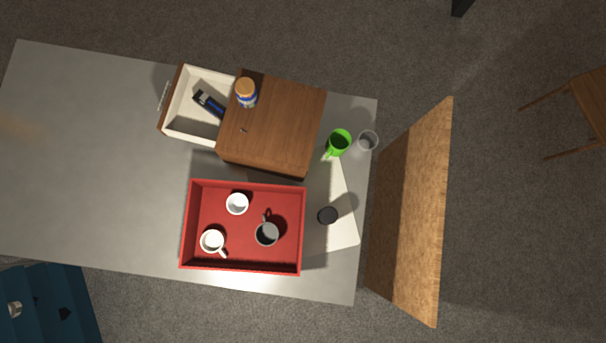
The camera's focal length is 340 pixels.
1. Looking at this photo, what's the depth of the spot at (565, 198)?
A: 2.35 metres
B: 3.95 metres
A: 2.35 metres
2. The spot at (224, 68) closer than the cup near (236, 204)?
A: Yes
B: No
B: No
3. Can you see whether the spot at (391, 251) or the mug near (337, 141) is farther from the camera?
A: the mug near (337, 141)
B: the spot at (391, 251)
B: the spot at (391, 251)
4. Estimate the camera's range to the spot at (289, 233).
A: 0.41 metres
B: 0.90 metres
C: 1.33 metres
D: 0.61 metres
C: 1.33 metres
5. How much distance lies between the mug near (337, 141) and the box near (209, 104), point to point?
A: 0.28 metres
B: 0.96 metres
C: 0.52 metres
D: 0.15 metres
C: 0.52 metres
